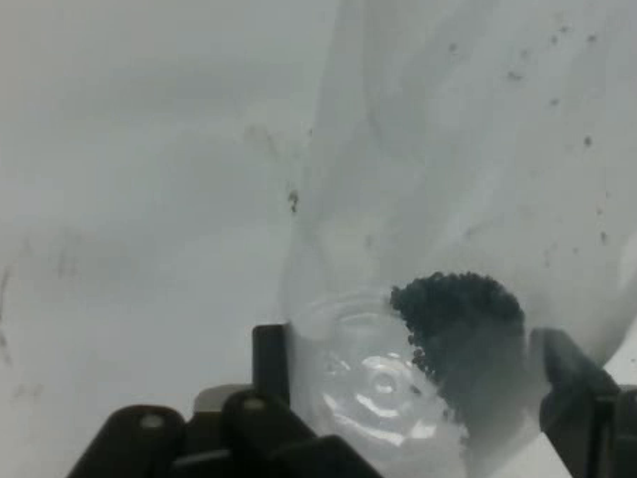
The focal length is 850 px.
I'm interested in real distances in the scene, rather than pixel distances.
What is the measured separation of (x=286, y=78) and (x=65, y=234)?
114 mm

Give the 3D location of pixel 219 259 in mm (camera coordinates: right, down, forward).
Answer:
(-37, 8, 321)

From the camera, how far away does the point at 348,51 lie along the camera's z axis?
1.206ft

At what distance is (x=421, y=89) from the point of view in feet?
1.149

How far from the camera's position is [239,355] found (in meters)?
0.298

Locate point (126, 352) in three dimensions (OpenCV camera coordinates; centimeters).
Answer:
(-6.9, 4.1, 30.4)

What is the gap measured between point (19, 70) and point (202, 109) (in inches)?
3.83

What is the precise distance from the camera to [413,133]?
339 millimetres

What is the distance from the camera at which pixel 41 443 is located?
11.35 inches

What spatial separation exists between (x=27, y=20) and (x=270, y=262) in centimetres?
19.4

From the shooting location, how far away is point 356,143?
33.9cm

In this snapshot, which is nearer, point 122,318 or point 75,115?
point 122,318

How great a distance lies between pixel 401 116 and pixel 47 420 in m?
0.176

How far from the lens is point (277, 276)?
314mm

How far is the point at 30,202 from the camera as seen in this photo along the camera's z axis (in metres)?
0.347

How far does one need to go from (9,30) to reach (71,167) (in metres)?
0.101

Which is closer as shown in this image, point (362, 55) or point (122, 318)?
point (122, 318)

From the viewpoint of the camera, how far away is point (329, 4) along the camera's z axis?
38.9 cm

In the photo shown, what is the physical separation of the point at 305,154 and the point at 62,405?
0.436ft

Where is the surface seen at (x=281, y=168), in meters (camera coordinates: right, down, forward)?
(-0.015, -0.028, 0.341)

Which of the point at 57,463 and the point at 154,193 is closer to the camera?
the point at 57,463
